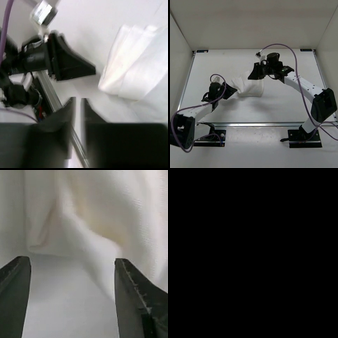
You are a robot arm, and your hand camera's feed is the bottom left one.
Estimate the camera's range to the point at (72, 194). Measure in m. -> 0.181 m
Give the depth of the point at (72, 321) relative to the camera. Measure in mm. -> 270 mm
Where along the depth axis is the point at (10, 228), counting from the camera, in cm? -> 20.2 cm
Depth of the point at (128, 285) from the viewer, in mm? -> 109 mm
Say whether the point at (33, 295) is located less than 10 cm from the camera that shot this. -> no
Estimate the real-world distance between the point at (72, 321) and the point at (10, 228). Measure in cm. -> 10.5 cm
